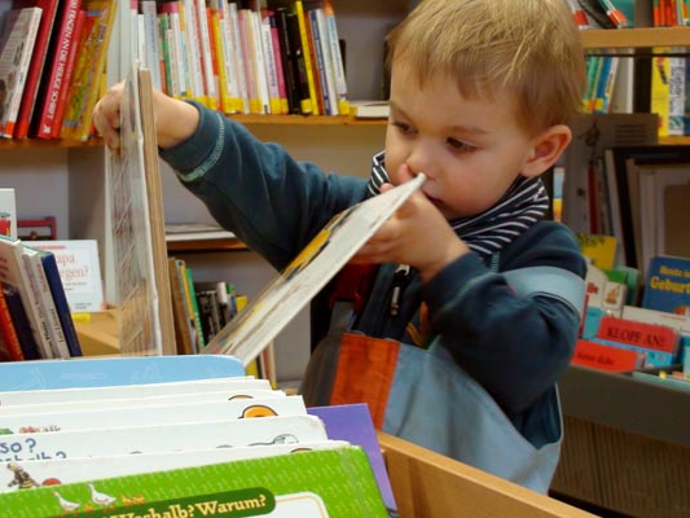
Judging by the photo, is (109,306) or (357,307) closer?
(357,307)

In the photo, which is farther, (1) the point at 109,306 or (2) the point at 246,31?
(2) the point at 246,31

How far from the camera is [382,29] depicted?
12.0ft

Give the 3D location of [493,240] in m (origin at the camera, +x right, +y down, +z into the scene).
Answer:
(0.16, -0.02, 1.17)

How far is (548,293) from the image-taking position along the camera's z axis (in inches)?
43.7

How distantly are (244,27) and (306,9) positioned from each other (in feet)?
0.78

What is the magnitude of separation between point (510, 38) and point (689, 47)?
117cm

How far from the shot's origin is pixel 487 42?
43.7 inches

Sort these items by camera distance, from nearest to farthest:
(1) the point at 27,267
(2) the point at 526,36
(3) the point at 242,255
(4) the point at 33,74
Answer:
(1) the point at 27,267, (2) the point at 526,36, (4) the point at 33,74, (3) the point at 242,255

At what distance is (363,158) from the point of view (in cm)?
369

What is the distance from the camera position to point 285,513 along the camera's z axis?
0.52 m

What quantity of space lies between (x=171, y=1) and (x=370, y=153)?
3.12 ft

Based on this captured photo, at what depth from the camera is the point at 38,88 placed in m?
2.73

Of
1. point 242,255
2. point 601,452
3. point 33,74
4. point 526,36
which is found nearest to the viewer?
point 526,36

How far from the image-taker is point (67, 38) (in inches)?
107

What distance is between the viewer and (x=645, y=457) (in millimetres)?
2139

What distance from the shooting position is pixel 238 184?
125cm

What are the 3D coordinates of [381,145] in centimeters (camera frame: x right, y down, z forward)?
(12, -38, 371)

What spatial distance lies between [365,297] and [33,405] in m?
0.63

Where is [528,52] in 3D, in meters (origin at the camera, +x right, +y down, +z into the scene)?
(0.19, -0.21, 1.12)

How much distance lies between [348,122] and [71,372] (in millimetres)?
2674

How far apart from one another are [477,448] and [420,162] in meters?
0.29

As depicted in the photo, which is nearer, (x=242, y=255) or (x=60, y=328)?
(x=60, y=328)
